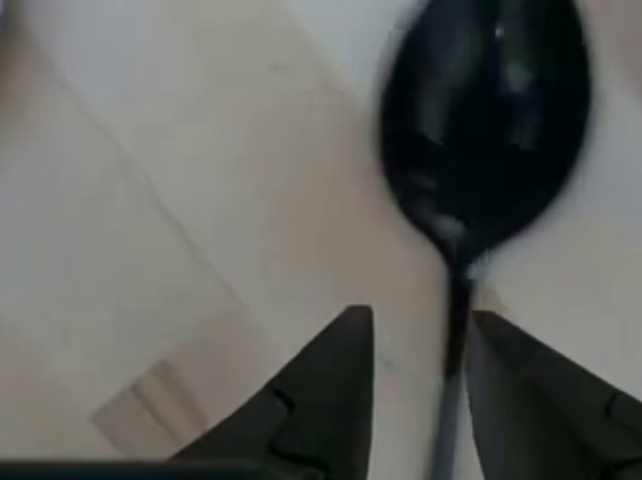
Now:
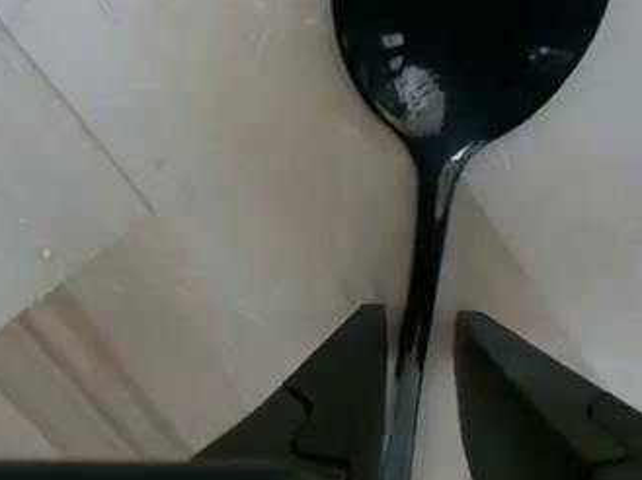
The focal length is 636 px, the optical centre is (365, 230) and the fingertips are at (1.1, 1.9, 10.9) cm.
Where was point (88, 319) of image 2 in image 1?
[184, 387]
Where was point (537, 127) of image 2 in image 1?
[546, 235]
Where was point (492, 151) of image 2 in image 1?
[510, 253]
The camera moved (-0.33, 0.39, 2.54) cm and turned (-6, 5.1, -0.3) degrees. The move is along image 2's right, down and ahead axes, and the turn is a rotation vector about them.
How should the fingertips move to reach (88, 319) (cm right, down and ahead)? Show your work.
In image 1: (184, 387)
Lens distortion: small
Without the rotation = (184, 387) rotated by (6, -5.1, 0.3) degrees = (125, 320)
Disparity in x = 125 − 88 = 37 px
Pixels from centre = 125 − 365 = -240 px
Depth = (focal length × move right − pixels from centre × move ahead) / disparity = (636 × (-0.33) − (-240) × 2.54) / 37 = (-209.88 − (-609.6)) / 37 = 399.72 / 37 = 10.8 cm
Right of the camera = (x − centre x) × depth / focal length = (88 − 365) × 10.8 / 636 = -4.7 cm
Down from the camera = (y − centre y) × depth / focal length = (319 − 230) × 10.8 / 636 = 1.5 cm
From the fingertips = (right, down, depth) − fingertips = (-4.7, 1.5, 10.8) − (1.1, 1.9, 10.9) = (-5.8, -0.4, -0.1) cm
Between the fingers? no
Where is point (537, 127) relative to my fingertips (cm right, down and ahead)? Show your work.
In image 1: (546, 235)
Lens distortion: small
Without the rotation = (546, 235) rotated by (6, -5.1, 0.3) degrees = (487, 170)
Disparity in x = 487 − 537 = -50 px
Pixels from centre = 487 − 365 = 122 px
Depth = (focal length × move right − pixels from centre × move ahead) / disparity = (636 × (-0.33) − 122 × 2.54) / (-50) = (-209.88 − 309.88) / (-50) = -519.76 / (-50) = 10.4 cm
Right of the camera = (x − centre x) × depth / focal length = (537 − 365) × 10.4 / 636 = 2.8 cm
Down from the camera = (y − centre y) × depth / focal length = (127 − 230) × 10.4 / 636 = -1.7 cm
From the fingertips = (right, down, depth) − fingertips = (2.8, -1.7, 10.4) − (1.1, 1.9, 10.9) = (1.7, -3.6, -0.5) cm
Between the fingers? no
